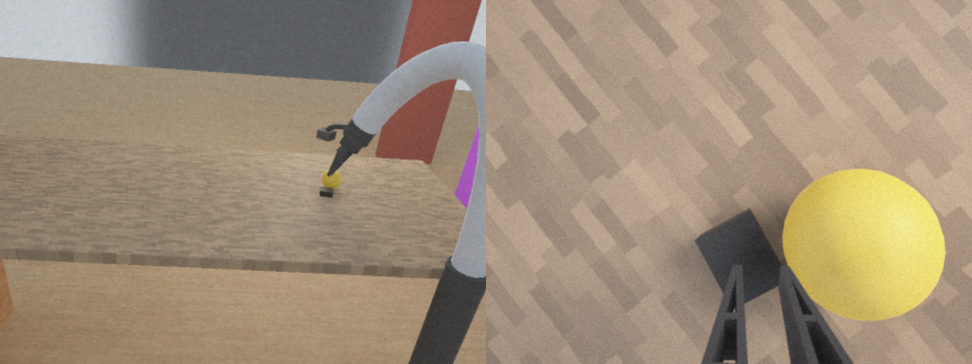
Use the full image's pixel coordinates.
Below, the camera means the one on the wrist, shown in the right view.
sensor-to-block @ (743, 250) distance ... 137 mm
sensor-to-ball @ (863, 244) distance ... 95 mm
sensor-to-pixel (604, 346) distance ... 159 mm
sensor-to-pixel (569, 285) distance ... 161 mm
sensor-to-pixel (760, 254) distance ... 136 mm
